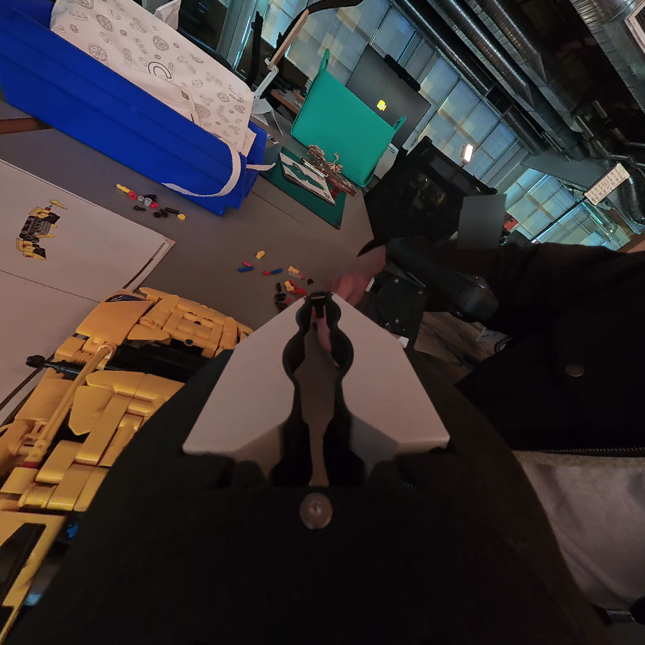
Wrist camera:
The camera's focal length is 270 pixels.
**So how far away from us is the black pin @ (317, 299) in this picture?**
roughly 5.3 inches

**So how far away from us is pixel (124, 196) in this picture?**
roughly 13.1 inches

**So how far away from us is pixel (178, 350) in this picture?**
roughly 7.7 inches

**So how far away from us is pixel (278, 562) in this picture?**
roughly 1.7 inches

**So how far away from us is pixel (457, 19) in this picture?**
roughly 160.3 inches

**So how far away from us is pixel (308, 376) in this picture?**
roughly 12.1 inches

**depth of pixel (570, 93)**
roughly 155.9 inches

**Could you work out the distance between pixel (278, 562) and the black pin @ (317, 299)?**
roughly 4.1 inches

